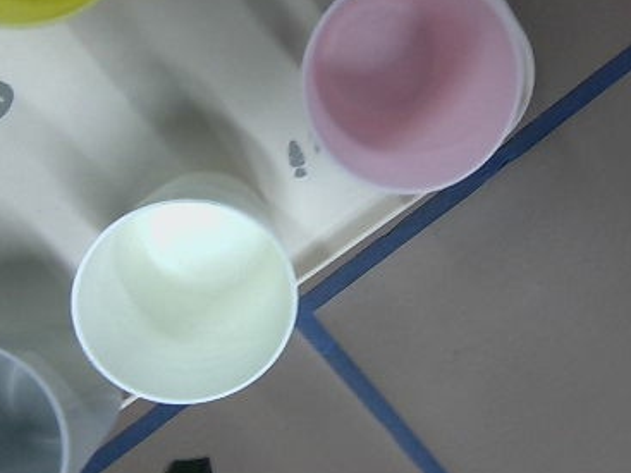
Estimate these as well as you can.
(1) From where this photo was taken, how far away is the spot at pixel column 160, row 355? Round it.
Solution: The camera is 0.31 m from the spot at pixel column 160, row 355.
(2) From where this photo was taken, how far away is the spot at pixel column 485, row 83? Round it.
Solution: The camera is 0.29 m from the spot at pixel column 485, row 83.
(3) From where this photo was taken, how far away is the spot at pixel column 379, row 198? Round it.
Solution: The camera is 0.36 m from the spot at pixel column 379, row 198.
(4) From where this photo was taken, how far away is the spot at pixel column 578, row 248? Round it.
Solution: The camera is 0.38 m from the spot at pixel column 578, row 248.
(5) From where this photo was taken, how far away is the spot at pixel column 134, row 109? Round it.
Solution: The camera is 0.34 m from the spot at pixel column 134, row 109.
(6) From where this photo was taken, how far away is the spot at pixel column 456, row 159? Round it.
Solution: The camera is 0.28 m from the spot at pixel column 456, row 159.
